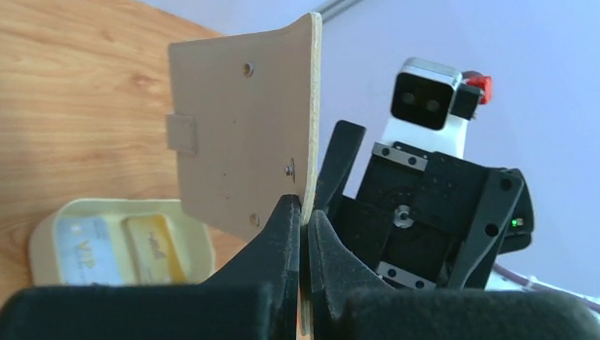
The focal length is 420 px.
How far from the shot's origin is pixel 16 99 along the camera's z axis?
41.3 cm

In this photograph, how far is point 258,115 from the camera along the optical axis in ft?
0.527

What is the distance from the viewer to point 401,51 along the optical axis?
34.40 inches

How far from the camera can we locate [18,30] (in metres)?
0.447

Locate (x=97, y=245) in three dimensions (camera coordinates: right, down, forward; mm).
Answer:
(-196, 73, 413)

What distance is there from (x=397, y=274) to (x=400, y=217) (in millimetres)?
39

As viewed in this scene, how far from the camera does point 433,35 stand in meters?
0.844

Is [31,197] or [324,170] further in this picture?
[31,197]

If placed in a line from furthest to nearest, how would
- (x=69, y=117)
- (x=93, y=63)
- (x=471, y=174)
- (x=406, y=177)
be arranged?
(x=93, y=63)
(x=69, y=117)
(x=406, y=177)
(x=471, y=174)

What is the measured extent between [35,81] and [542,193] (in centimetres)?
82.3

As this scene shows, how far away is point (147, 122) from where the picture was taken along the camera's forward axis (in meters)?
0.562

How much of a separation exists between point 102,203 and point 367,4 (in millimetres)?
705

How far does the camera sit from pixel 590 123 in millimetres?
742

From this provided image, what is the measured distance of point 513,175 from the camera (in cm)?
26.0

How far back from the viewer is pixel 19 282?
1.153 feet

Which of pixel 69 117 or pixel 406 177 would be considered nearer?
pixel 406 177

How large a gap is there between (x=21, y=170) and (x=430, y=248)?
365mm

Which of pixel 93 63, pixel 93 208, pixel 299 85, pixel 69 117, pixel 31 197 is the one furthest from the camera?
pixel 93 63

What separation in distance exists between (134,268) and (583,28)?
2.718ft

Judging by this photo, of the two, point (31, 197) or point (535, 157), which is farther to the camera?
point (535, 157)

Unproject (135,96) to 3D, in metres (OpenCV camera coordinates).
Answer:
(-0.220, -0.098, 0.565)

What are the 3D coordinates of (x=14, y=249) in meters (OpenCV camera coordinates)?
(-0.241, 0.067, 0.358)

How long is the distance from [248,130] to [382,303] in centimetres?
13.7
